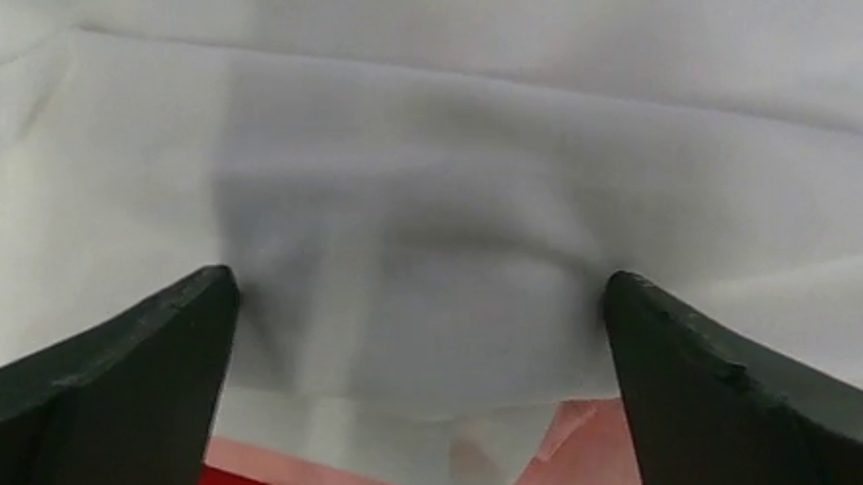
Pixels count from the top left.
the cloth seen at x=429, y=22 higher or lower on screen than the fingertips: higher
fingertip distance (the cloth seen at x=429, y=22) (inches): 2
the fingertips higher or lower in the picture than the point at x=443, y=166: lower
